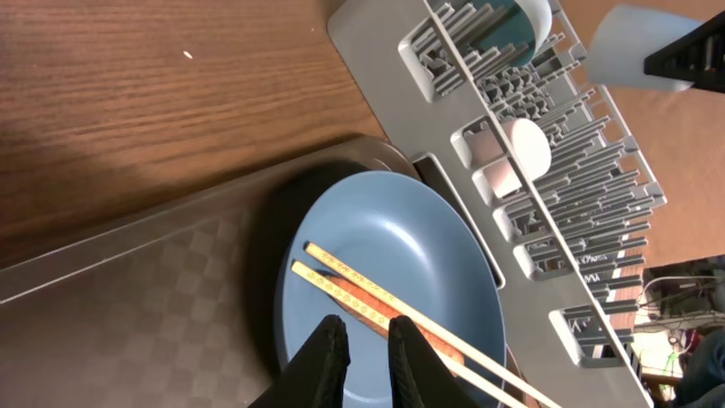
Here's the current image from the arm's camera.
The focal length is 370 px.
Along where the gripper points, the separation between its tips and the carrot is 13.1 centimeters.
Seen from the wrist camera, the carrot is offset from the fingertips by 0.3 centimeters right.
